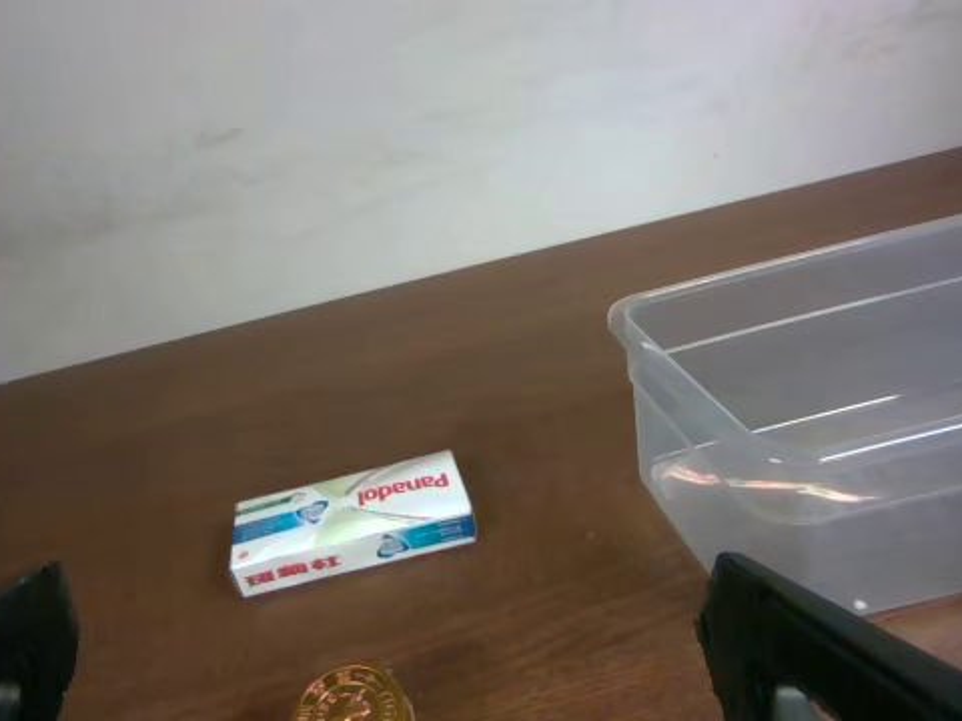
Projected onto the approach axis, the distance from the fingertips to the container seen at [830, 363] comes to 23 centimeters.
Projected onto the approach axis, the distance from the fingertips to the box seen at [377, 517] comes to 19 centimeters.
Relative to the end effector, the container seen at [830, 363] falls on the right.
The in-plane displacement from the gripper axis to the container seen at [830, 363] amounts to 22 centimeters right and 7 centimeters down.
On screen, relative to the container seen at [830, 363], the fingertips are lower.
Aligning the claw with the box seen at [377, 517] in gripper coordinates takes 1 centimeter left and 14 centimeters down.
